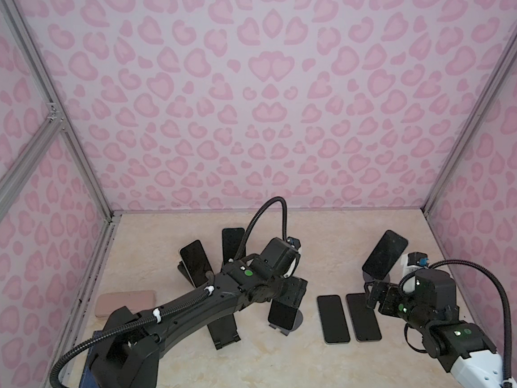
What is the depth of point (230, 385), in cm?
84.2
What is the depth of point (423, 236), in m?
1.17
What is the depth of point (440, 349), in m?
0.55
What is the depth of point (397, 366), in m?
0.88
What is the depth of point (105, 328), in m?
0.48
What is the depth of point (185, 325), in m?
0.50
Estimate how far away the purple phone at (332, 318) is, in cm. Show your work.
Actual span ≈ 14.0 cm
Edges: (327, 294), (338, 342)
Span in the image = √((338 − 327)² + (342 − 294)²) = 49 px
Focal length ≈ 330 px
Distance = focal length × actual span / span in the image = 330 × 14.0 / 49 = 94.3 cm
